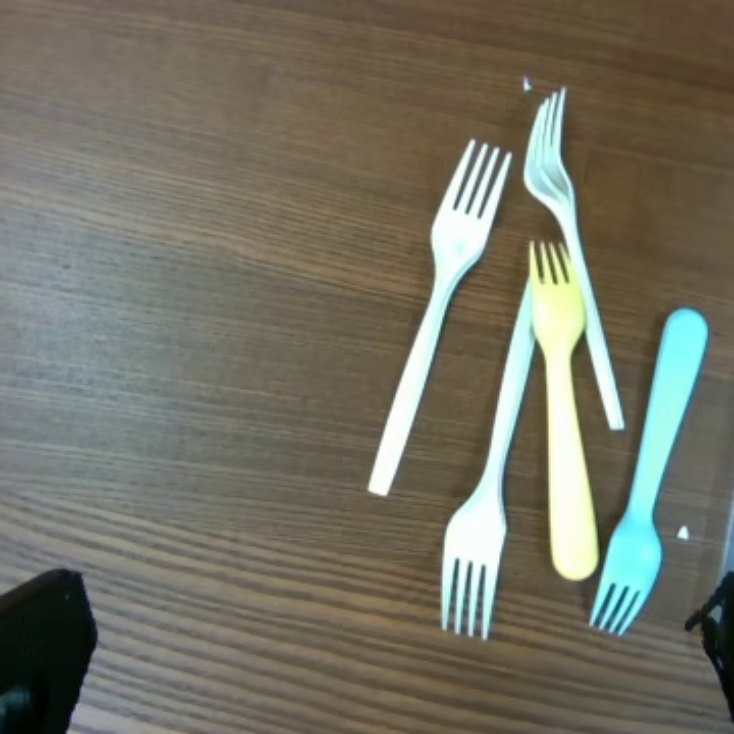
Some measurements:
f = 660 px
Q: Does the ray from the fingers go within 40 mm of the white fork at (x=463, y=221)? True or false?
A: true
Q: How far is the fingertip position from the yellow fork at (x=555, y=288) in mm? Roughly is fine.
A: Estimated at 242 mm.
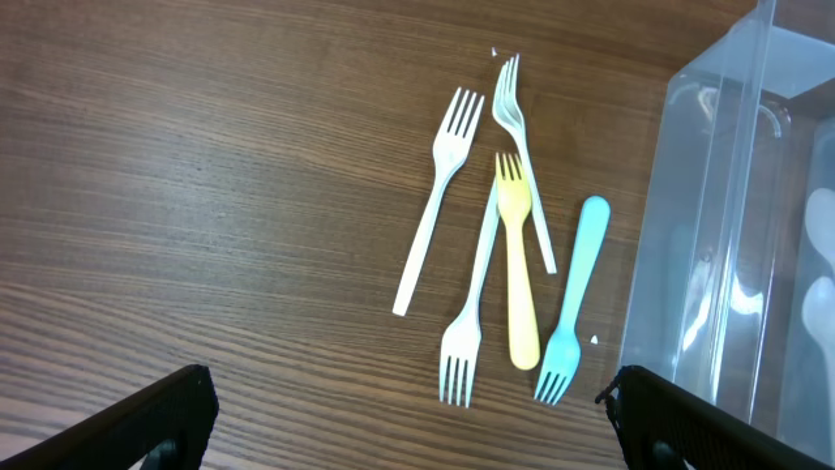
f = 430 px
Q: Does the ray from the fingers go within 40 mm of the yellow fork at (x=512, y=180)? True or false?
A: false
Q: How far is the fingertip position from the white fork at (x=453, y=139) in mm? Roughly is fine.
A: Estimated at 248 mm.
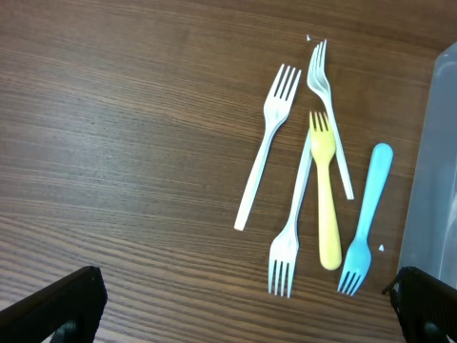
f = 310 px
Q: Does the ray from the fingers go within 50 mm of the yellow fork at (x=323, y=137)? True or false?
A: false
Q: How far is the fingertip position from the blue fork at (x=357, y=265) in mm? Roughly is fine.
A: Estimated at 234 mm.
